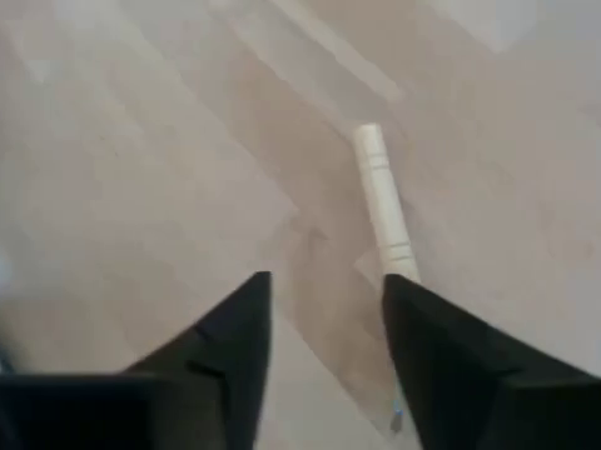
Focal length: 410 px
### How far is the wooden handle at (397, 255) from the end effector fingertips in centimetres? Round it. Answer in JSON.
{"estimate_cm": 12}

